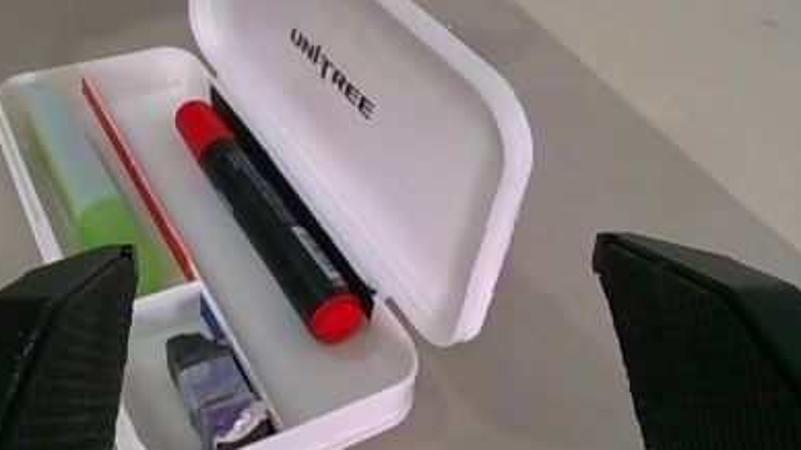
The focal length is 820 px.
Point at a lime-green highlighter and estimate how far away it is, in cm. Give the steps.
Pixel: (98, 213)
Edges: (62, 205), (108, 178)
Apparent size = sqrt((108 - 62)^2 + (205 - 178)^2) = 53 px
Real size ≈ 2.0 cm
Distance = focal length * real size / apparent size = 820 * 2.0 / 53 = 30.9 cm
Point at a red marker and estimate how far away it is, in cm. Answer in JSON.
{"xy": [318, 292], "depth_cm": 26.3}
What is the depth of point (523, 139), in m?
0.197
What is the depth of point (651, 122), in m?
0.387
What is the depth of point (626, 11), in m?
0.484
